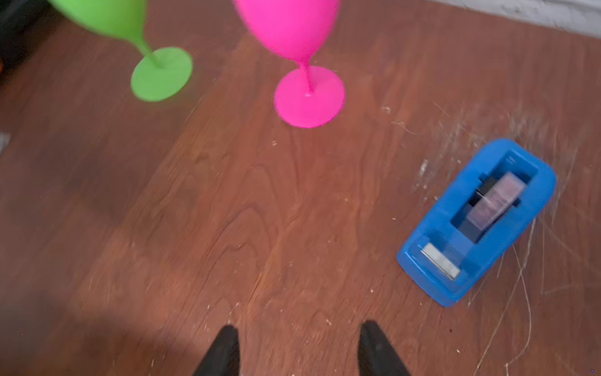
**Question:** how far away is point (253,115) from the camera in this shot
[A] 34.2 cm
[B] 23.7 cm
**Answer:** [A] 34.2 cm

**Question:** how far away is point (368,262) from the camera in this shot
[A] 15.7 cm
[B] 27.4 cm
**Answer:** [B] 27.4 cm

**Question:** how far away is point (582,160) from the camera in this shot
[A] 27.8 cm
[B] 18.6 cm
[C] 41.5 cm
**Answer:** [A] 27.8 cm

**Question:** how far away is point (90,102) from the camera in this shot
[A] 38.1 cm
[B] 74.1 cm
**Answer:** [A] 38.1 cm

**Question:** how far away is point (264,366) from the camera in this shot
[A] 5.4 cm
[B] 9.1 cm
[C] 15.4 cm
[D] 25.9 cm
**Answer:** [D] 25.9 cm

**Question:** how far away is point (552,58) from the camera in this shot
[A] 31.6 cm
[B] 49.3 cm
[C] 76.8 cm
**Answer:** [A] 31.6 cm

